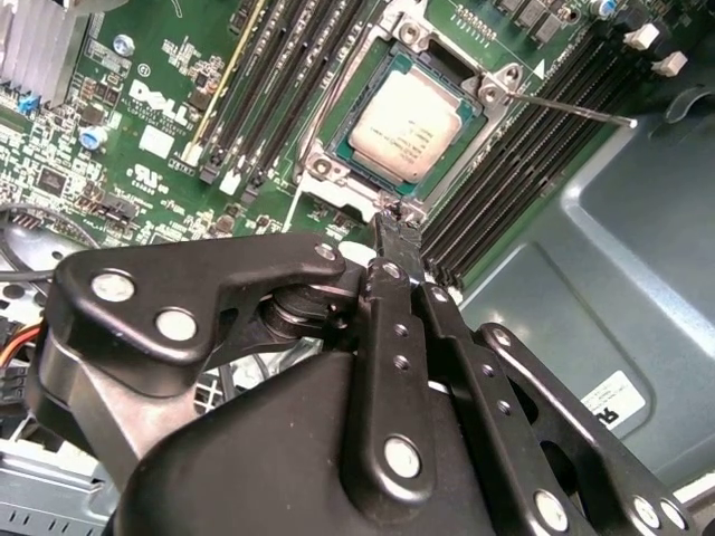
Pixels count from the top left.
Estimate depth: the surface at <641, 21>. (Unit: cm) About 17.7 centimetres.
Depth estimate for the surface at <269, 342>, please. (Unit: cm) It's about 10.9 centimetres away.
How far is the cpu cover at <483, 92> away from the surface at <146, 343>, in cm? 18.4 centimetres or so.
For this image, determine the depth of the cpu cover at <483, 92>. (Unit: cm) Depth: 19.8 centimetres.
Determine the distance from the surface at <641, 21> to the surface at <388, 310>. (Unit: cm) Roughly 17.2 centimetres in a straight line.
